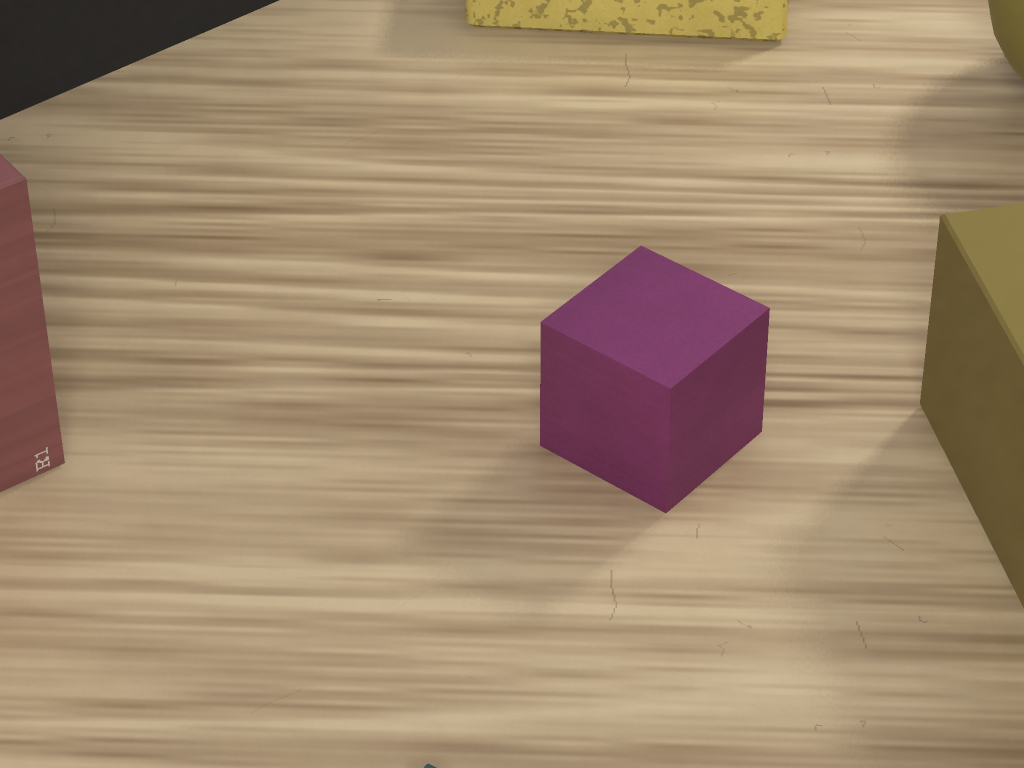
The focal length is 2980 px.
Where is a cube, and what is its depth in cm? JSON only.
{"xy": [653, 377], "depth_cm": 63.1}
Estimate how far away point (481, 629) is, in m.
0.624
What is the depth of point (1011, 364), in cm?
61.2
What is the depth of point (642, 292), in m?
0.654
